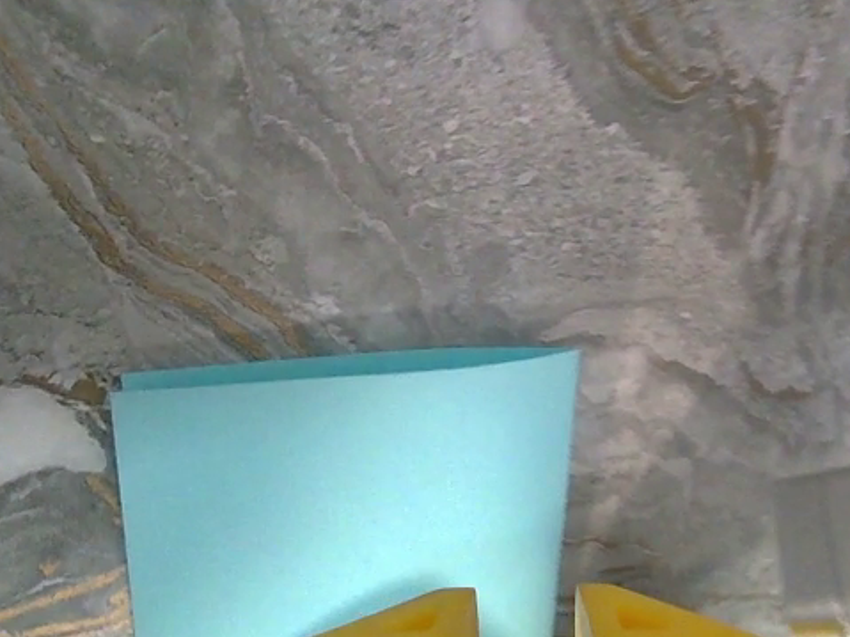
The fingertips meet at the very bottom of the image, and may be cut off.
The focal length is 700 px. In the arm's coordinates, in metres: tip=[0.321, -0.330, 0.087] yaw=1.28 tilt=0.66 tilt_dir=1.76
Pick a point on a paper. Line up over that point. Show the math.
Paper: at (304, 494)
Spot straight below the gripper: (343, 486)
Offset right in the picture ~ -0.007 m
Offset up in the picture ~ -0.001 m
Picture right, in the arm's axes = (cos(yaw), sin(yaw)) = (cos(1.28), sin(1.28)) = (0.287, 0.958)
Picture up, in the arm's axes = (-sin(yaw), cos(yaw)) = (-0.958, 0.287)
Move = offset right * picture right + offset up * picture up = -0.007 * (0.287, 0.958) + (-0.001) * (-0.958, 0.287) = (-0.001, -0.007) m
Goal = tip + move = (0.321, -0.330) + (-0.001, -0.007) = (0.320, -0.337) m
Distance to move = sqrt((-0.001)**2 + (-0.007)**2) = 0.007 m
Already lined up (within 0.02 m)? 0.007 < 0.02, so yes
